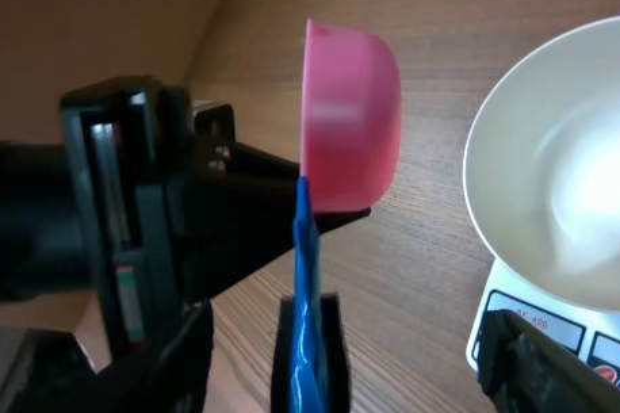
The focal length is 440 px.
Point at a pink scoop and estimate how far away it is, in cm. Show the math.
Location: (352, 102)
Edges: (348, 209), (353, 28)
Size in pixels = sqrt((353 - 348)^2 + (209 - 28)^2) = 181 px
Actual size ≈ 6.1 cm
Distance = focal length * actual size / size in pixels = 440 * 6.1 / 181 = 14.8 cm
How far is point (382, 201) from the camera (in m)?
0.453
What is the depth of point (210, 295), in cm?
15.7
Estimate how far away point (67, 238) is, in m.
0.145
